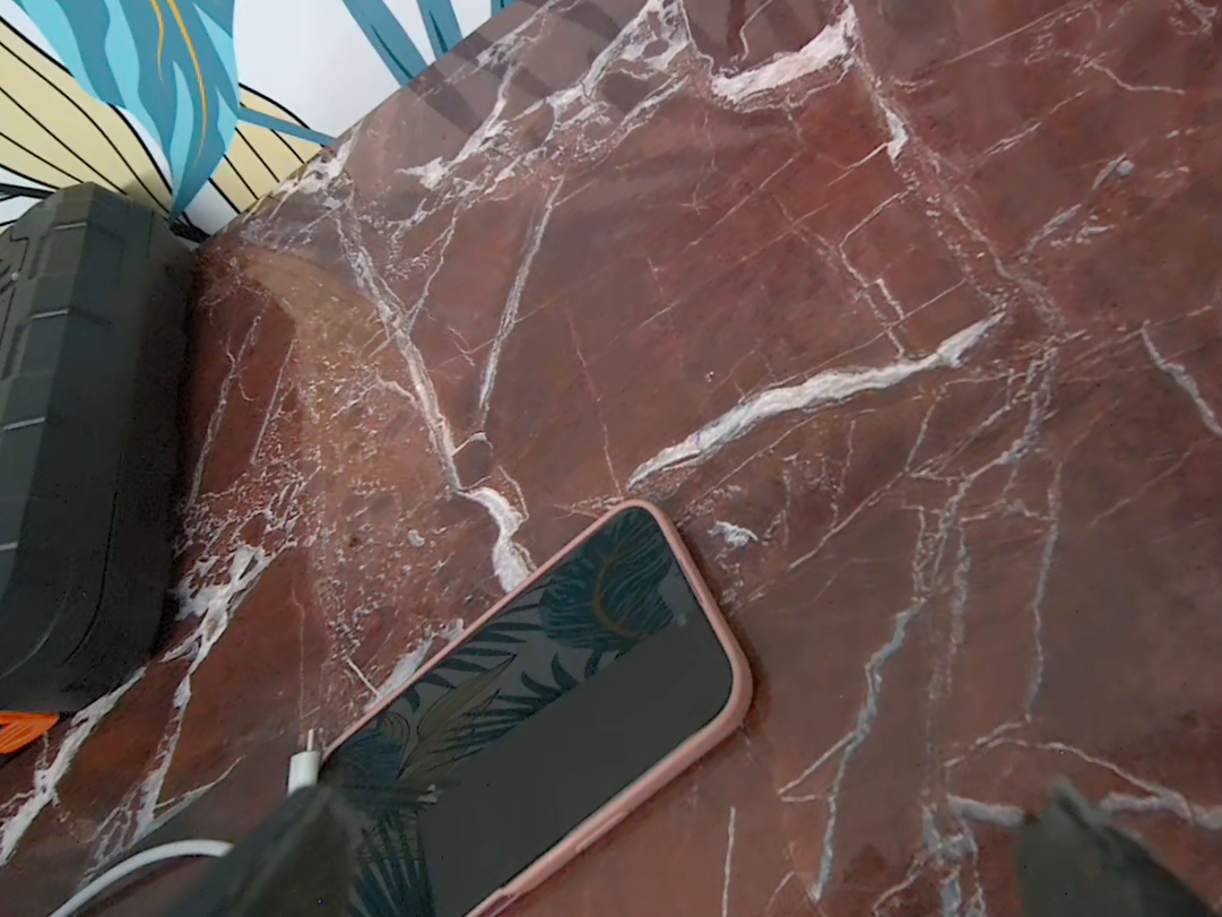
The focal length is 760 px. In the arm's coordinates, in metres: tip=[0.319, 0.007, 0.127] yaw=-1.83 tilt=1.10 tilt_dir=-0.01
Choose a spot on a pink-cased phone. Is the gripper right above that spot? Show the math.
Pink-cased phone: pixel (724, 724)
Going straight down, the gripper lands at: (896, 875)
Offset right in the picture ≈ -0.039 m
Offset up in the picture ≈ 0.033 m
Picture right, in the arm's axes = (cos(yaw), sin(yaw)) = (cos(-1.83), sin(-1.83)) = (-0.256, -0.967)
Picture up, in the arm's axes = (-sin(yaw), cos(yaw)) = (0.967, -0.256)
Move = offset right × picture right + offset up × picture up = -0.039 × (-0.256, -0.967) + 0.033 × (0.967, -0.256) = (0.042, 0.029) m
Goal = tip + move = (0.319, 0.007) + (0.042, 0.029) = (0.361, 0.036) m
Length of the move = √(0.042² + 0.029²) = 0.051 m
Lined up (within 0.02 m)? 0.051 ≥ 0.02, so no
